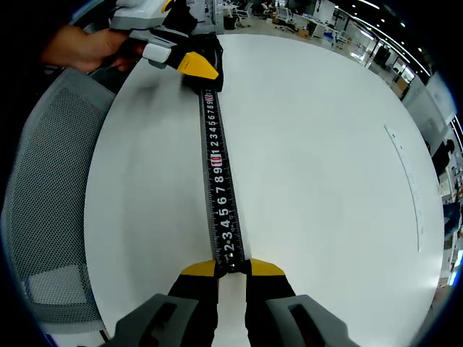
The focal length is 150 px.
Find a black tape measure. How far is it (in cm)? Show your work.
Position in the image: (224, 220)
Edge pixels: (205, 182), (231, 178)
Size in pixels = √((231 − 205)² + (182 − 178)²) = 26 px
Actual size ≈ 2.2 cm
Distance = focal length × actual size / size in pixels = 150 × 2.2 / 26 = 12.7 cm
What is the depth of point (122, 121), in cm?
18.1
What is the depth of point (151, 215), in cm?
13.9
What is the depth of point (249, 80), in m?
0.20
